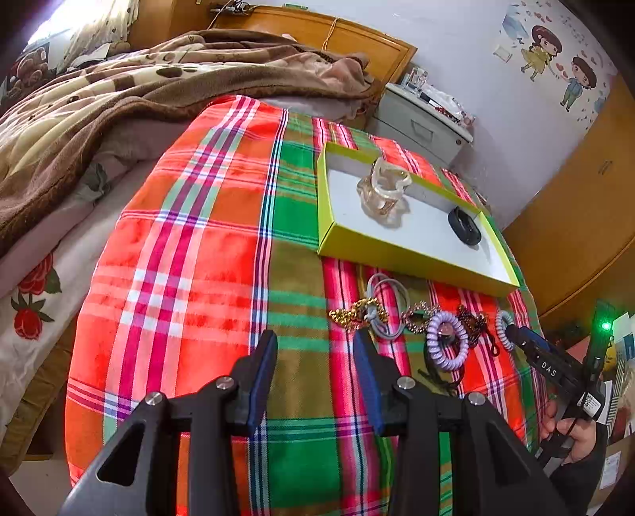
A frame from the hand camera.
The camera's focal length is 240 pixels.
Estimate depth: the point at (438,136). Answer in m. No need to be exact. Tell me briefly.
Estimated at 0.76 meters.
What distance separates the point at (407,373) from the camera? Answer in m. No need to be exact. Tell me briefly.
Depth: 0.16 meters.
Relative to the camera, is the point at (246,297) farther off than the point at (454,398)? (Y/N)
Y
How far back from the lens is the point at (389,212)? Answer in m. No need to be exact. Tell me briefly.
The camera is 0.26 meters from the point at (389,212).
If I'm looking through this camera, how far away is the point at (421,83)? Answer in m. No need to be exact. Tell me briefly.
That's 0.70 meters.
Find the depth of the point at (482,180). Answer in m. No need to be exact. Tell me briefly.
The point at (482,180) sits about 1.06 meters away.
